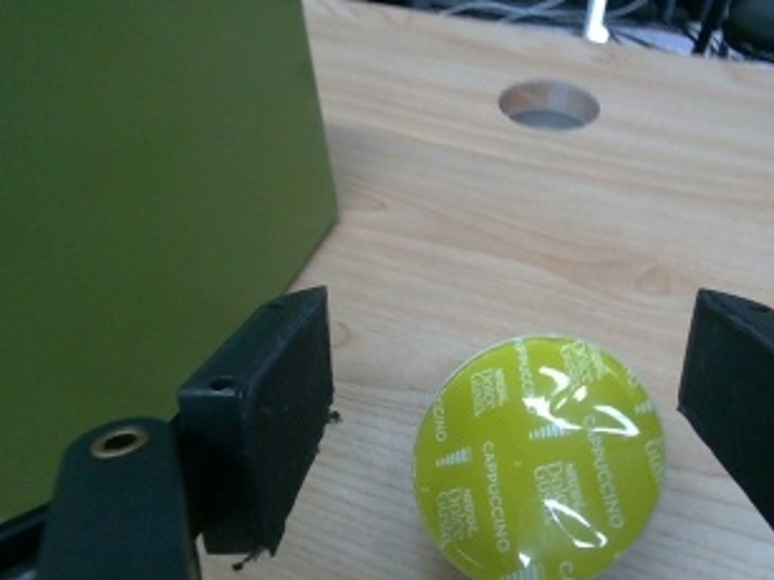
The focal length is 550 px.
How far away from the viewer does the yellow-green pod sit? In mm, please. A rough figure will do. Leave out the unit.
111
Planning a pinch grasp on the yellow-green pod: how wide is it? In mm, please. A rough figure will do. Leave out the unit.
54
